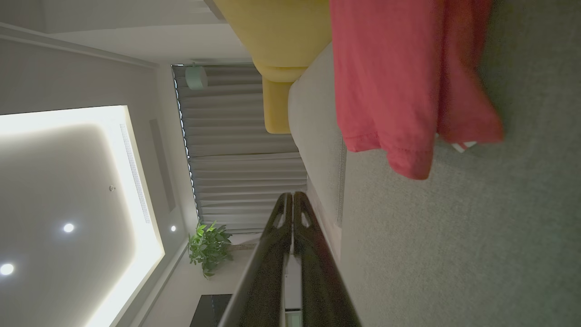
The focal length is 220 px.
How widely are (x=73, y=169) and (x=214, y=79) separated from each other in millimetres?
2111

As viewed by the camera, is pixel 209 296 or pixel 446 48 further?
pixel 209 296

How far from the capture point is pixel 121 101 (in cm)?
260.7

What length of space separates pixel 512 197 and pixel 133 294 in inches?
144.83

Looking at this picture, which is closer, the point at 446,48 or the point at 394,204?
the point at 446,48

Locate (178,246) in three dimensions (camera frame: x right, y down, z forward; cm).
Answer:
(-201.2, 116.2, 396.4)

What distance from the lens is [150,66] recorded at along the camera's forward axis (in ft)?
10.241

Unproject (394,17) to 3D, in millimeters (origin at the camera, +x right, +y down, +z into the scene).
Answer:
(60, -95, 126)

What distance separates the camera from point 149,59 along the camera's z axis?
2752 mm

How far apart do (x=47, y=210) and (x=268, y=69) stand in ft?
7.572

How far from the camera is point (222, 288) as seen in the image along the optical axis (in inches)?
122.67

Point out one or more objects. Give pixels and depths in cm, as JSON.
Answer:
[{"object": "green potted plant", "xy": [210, 248], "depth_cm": 337.3}, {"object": "lit ceiling panel", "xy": [68, 190], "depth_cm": 212.8}]

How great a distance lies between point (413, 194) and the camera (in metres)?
0.185

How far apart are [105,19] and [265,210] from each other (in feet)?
10.531

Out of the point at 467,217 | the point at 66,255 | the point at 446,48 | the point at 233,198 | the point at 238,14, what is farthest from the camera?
the point at 233,198

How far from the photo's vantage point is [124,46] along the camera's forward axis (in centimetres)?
204.6

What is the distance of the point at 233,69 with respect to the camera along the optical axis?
330.6 centimetres

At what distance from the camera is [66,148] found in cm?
210.4
